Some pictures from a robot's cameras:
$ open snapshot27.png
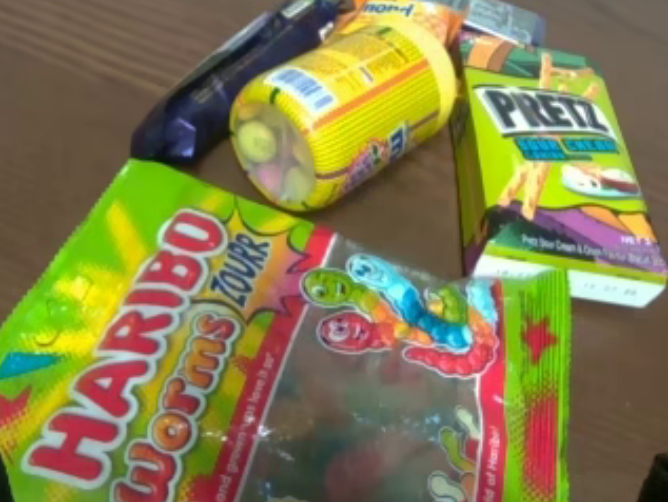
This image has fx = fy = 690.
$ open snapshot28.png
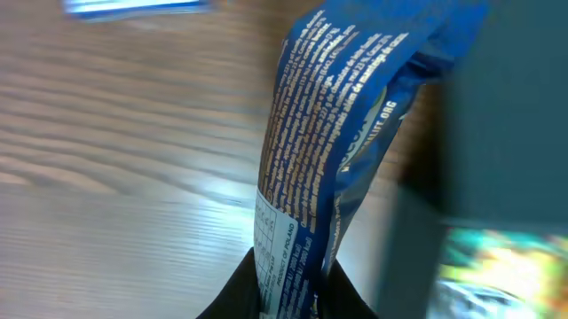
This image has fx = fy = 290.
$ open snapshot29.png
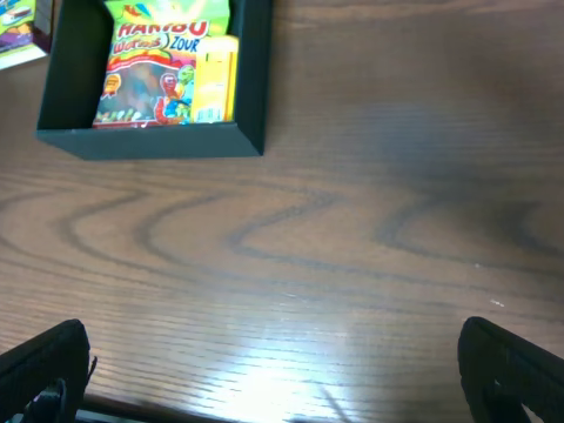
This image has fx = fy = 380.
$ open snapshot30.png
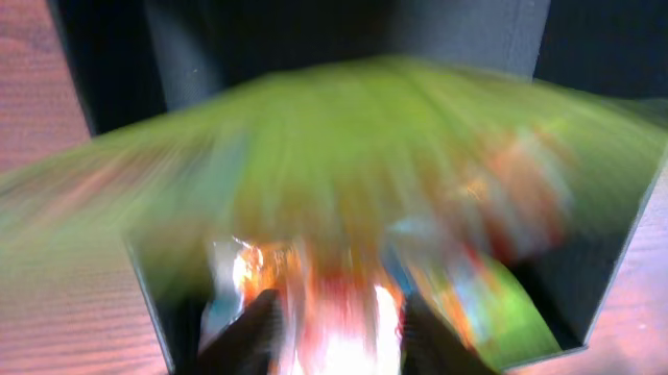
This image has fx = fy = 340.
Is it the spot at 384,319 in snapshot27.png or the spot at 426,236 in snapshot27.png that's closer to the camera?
the spot at 384,319 in snapshot27.png
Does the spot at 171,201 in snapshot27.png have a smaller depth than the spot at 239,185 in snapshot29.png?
yes
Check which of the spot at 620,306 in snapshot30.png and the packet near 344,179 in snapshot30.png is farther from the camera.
the spot at 620,306 in snapshot30.png
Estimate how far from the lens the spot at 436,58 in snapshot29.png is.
35.6 cm
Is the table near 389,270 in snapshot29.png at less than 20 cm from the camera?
no
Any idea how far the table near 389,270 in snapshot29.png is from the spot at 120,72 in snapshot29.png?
33.8 cm
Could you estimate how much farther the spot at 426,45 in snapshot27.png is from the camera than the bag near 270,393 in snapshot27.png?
8.2 cm
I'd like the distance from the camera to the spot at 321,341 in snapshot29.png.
32.5 cm
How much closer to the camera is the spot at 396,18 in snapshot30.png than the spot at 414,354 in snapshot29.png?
15.1 cm
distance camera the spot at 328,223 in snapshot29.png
34.5 cm
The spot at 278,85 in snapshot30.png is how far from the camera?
16.1 cm
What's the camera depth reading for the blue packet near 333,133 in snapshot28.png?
5.7 cm
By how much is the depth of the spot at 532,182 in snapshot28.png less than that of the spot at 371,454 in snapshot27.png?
6.6 cm
